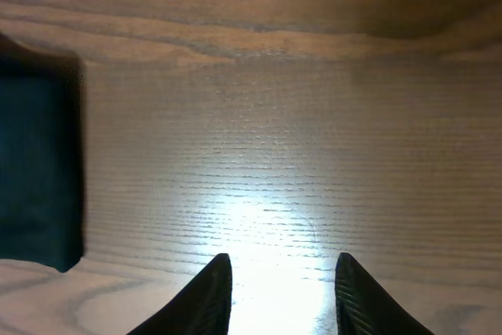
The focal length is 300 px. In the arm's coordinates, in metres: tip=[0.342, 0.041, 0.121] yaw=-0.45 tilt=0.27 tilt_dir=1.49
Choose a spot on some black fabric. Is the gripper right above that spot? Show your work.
Black fabric: pixel (35, 154)
Where the gripper would land: (301, 181)
Offset right in the picture ≈ -0.209 m
Offset up in the picture ≈ 0.018 m
Picture right, in the arm's axes = (cos(yaw), sin(yaw)) = (cos(-0.45), sin(-0.45)) = (0.900, -0.435)
Picture up, in the arm's axes = (-sin(yaw), cos(yaw)) = (0.435, 0.900)
Move = offset right × picture right + offset up × picture up = -0.209 × (0.900, -0.435) + 0.018 × (0.435, 0.900) = (-0.180, 0.107) m
Goal = tip + move = (0.342, 0.041) + (-0.180, 0.107) = (0.162, 0.148) m
Length of the move = √((-0.180)² + 0.107²) = 0.209 m
Lined up (within 0.02 m)? 0.209 ≥ 0.02, so no
